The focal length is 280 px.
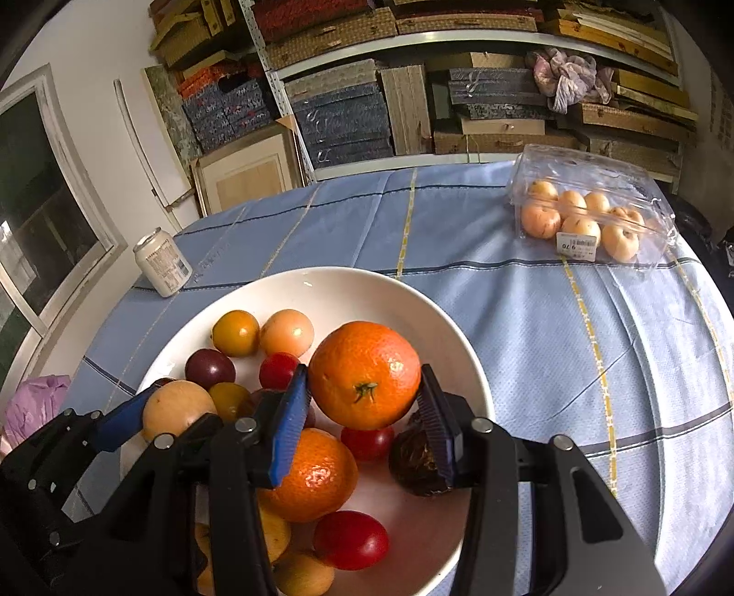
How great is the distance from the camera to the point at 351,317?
0.205 metres

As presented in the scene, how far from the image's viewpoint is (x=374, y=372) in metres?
0.096

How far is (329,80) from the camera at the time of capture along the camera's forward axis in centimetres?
87.8

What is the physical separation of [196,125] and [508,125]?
152.4 centimetres

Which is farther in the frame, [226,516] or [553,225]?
[553,225]

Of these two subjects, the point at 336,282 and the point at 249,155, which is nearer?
the point at 336,282

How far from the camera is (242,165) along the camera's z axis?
110.5 cm

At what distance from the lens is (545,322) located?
171mm

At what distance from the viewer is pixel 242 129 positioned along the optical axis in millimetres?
1120

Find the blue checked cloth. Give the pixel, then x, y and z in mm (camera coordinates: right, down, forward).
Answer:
[527,321], at (117, 14, 176)

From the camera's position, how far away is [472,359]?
0.133 metres

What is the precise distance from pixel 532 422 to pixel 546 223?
0.594 feet

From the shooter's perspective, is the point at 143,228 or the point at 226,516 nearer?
the point at 226,516

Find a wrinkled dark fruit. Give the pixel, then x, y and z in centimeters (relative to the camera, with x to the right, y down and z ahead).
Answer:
(415,458), at (2.3, 6.7, 10.6)

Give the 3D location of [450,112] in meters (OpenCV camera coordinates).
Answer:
(0.371, -0.805, 0.956)

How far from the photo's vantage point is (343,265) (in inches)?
10.97

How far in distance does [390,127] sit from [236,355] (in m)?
1.124

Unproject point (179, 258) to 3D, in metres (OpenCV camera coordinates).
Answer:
(-0.259, -0.061, 0.335)

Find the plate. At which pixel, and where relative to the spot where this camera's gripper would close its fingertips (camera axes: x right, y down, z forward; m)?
(348, 293), offset (-0.012, -0.042, 0.079)

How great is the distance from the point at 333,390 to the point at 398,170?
1.290 ft

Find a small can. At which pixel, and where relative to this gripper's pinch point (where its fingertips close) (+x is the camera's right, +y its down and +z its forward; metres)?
(163, 262), offset (-0.269, -0.089, 0.178)
